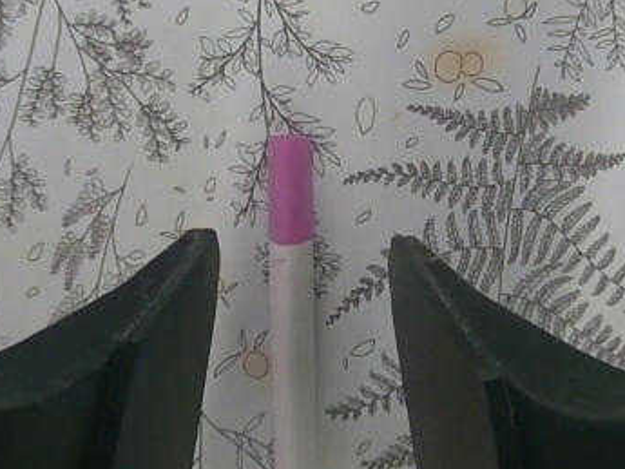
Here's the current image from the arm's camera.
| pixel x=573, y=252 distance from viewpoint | 0.203 meters |
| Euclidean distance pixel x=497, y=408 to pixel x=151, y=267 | 0.070 meters |
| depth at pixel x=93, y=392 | 0.072 meters |
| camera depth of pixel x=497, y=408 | 0.070 meters |
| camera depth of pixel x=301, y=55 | 0.199 meters |
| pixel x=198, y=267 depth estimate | 0.125 meters |
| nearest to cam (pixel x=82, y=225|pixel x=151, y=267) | pixel x=151, y=267 |
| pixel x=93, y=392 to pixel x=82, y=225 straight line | 0.155 meters |
